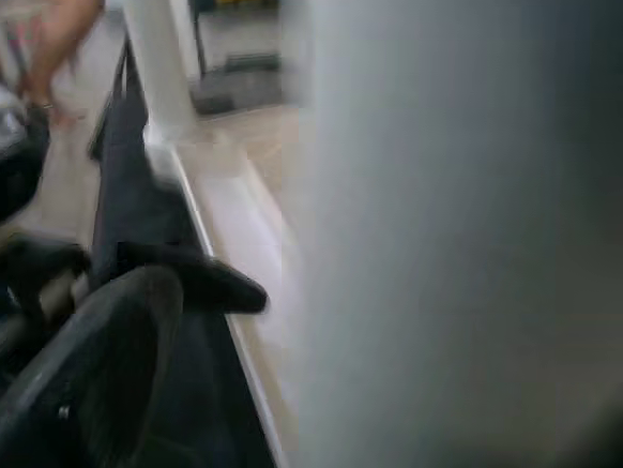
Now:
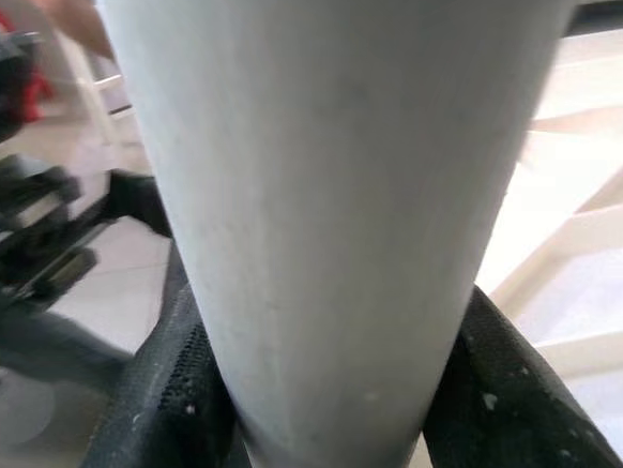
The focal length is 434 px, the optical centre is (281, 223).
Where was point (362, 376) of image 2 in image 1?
out of view
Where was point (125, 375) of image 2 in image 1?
on the gripper
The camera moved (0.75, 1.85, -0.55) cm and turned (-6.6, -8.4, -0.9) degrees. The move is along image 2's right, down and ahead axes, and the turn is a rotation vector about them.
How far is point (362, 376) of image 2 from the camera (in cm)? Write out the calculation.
In image 1: out of view, so can't triangulate
Estimated depth ~ 5.4 cm
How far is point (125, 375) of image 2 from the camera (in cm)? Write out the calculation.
In image 1: it moves with the camera, so can't triangulate
Estimated depth ~ 6.3 cm
